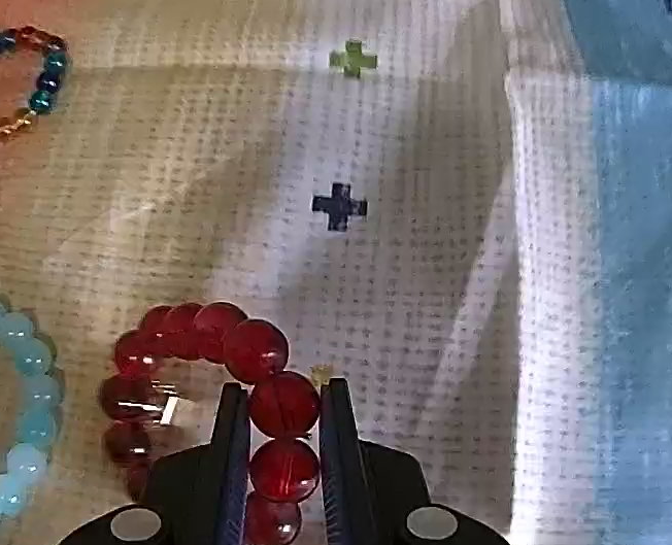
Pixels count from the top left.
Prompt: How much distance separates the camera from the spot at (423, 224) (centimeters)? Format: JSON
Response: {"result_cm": 18.7}

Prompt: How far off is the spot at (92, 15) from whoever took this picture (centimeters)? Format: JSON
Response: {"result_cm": 23.2}

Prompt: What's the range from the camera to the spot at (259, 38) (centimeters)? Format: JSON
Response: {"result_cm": 22.0}

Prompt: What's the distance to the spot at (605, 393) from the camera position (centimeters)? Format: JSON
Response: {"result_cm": 16.6}

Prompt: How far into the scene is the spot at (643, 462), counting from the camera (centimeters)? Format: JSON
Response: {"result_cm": 15.9}

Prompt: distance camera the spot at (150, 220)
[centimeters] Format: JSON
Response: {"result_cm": 19.2}

